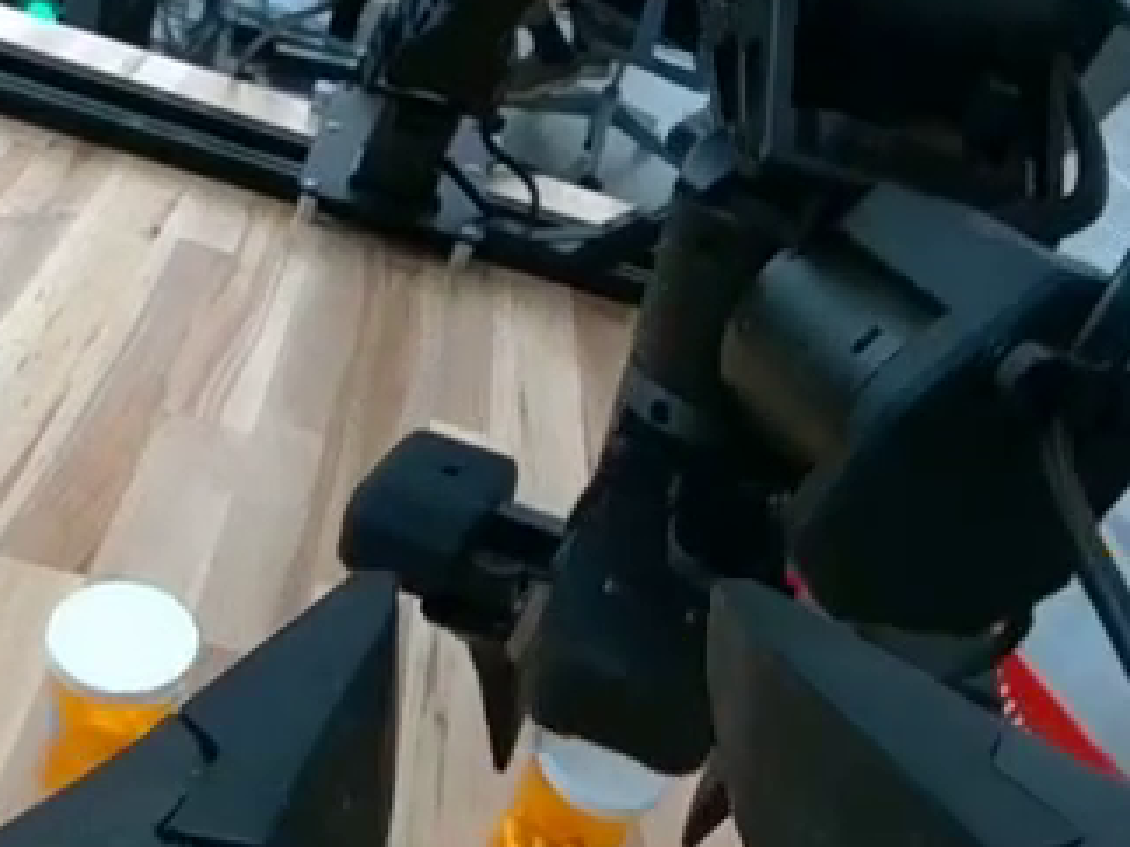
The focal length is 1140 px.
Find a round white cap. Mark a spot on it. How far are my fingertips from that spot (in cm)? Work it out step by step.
Where the fingertips would meet: pixel (570, 640), depth ≈ 11.0 cm
Round white cap: pixel (120, 624), depth ≈ 35.1 cm
Forward = object depth − fingertip depth = 35.1 − 11.0 = 24.1 cm
Right of the fingertips ≈ -11.7 cm
Down from the fingertips ≈ 3.8 cm
Straight-line distance = √(forward² + right² + down²) = √(24.1² + (-11.7)² + 3.8²) = 27.1 cm
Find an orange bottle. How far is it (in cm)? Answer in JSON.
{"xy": [585, 792], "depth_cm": 35.6}
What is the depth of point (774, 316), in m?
0.231
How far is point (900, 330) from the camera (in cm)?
20.5
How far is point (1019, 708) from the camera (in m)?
0.496
